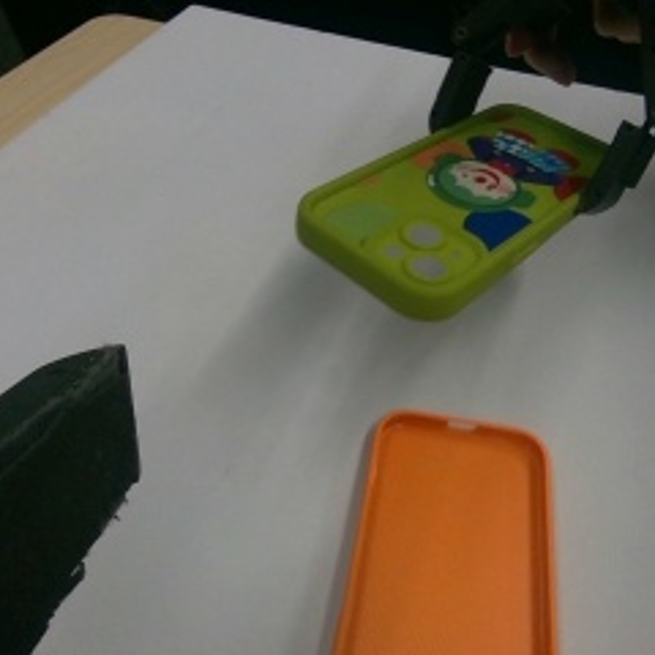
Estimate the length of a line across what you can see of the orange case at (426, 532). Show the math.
Actual size ≈ 7.7 cm
Edge pixels: (356, 532), (552, 532)
Size in the image = 552 − 356 = 196 px
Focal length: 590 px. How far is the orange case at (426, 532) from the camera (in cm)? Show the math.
Distance from the camera = focal length × actual size ÷ size in the image = 590 × 7.7 ÷ 196 = 23.2 cm
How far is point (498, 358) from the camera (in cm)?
29.4
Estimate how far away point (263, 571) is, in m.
0.224
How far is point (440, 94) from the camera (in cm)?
27.5
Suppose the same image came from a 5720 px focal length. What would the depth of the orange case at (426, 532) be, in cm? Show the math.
Distance from the camera = focal length × actual size ÷ size in the image = 5720 × 7.7 ÷ 196 = 224.7 cm
